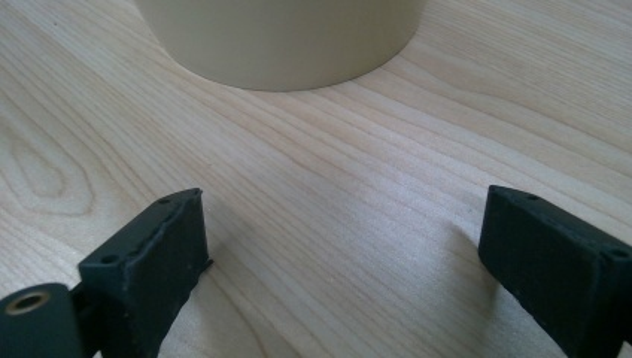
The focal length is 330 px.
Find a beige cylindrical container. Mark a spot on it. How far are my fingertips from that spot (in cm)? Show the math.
Where the fingertips would meet: pixel (341, 197), depth: about 11.2 cm
Beige cylindrical container: pixel (270, 45), depth: about 11.2 cm
Forward = object depth - fingertip depth = 11.2 - 11.2 = 0.0 cm
Right of the fingertips: about -2.4 cm
Down from the fingertips: about -5.3 cm
Straight-line distance = sqrt(forward^2 + right^2 + down^2) = sqrt(0.0^2 + (-2.4)^2 + (-5.3)^2) = 5.8 cm
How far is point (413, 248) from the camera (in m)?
0.101
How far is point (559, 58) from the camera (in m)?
0.141
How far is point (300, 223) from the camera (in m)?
0.105
